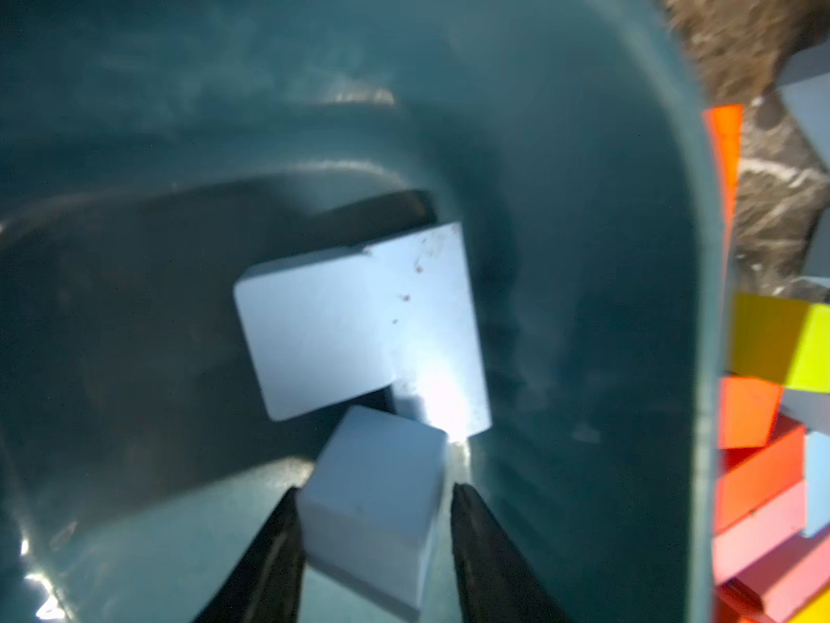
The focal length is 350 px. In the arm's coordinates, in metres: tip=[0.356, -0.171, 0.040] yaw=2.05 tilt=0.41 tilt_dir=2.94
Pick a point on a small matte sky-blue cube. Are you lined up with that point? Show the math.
Small matte sky-blue cube: pixel (370, 501)
Where the gripper would land: (375, 499)
Offset right in the picture ≈ -0.006 m
Offset up in the picture ≈ 0.013 m
Picture right, in the arm's axes = (cos(yaw), sin(yaw)) = (cos(2.05), sin(2.05)) = (-0.461, 0.887)
Picture up, in the arm's axes = (-sin(yaw), cos(yaw)) = (-0.887, -0.461)
Move = offset right · picture right + offset up · picture up = -0.006 · (-0.461, 0.887) + 0.013 · (-0.887, -0.461) = (-0.009, -0.011) m
New position = tip + move = (0.356, -0.171) + (-0.009, -0.011) = (0.347, -0.182) m
Length of the move = √((-0.009)² + (-0.011)²) = 0.014 m
Lined up (within 0.02 m)? 0.014 < 0.02, so yes
